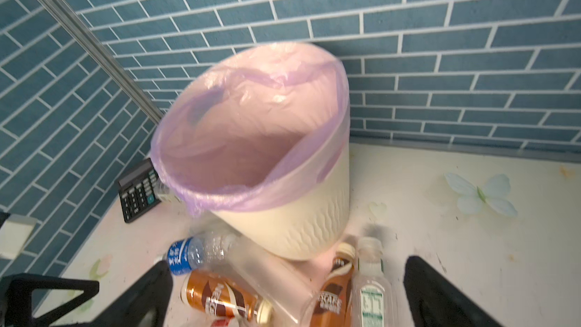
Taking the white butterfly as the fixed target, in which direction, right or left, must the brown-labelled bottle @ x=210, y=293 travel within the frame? right
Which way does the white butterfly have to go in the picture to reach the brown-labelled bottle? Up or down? down
